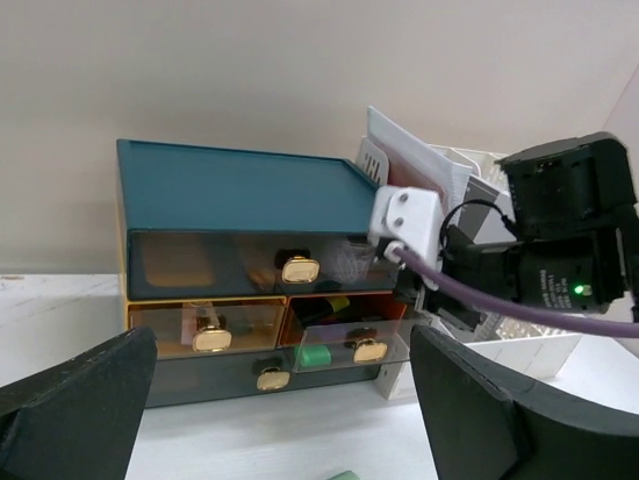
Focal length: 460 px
Q: Tell me the sideways offset of the small orange drawer at column 346, row 338 relative to the end effector. Use centimeters. Answer in a sentence.
A: Measured sideways from the fingers, the position of the small orange drawer at column 346, row 338 is 6.0 centimetres to the right.
